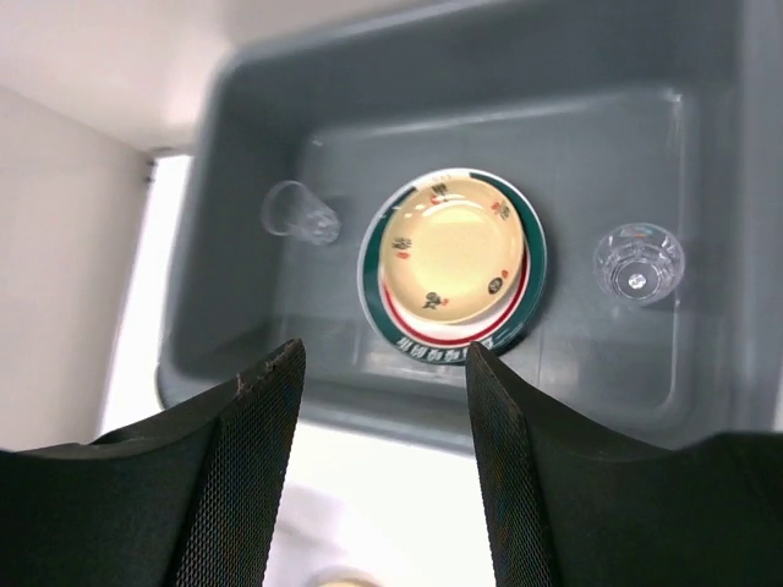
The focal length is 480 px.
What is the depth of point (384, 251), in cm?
51.9
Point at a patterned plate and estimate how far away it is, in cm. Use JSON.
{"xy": [428, 343], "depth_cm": 48.2}
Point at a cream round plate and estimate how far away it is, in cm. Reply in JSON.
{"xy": [453, 245], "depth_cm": 49.5}
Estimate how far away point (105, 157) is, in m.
0.79
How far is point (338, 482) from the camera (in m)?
0.53
